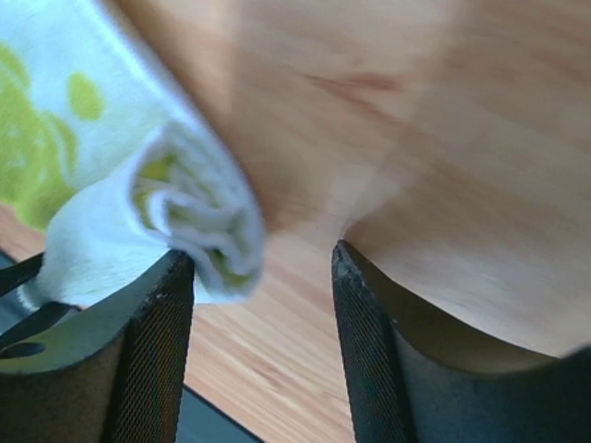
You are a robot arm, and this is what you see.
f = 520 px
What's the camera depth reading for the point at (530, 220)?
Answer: About 4.5 inches.
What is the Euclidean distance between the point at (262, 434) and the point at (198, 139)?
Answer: About 6.7 inches.
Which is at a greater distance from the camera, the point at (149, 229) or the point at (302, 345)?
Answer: The point at (302, 345).
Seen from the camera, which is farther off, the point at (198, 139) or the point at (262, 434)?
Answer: The point at (262, 434).
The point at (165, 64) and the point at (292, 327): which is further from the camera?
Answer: The point at (292, 327).
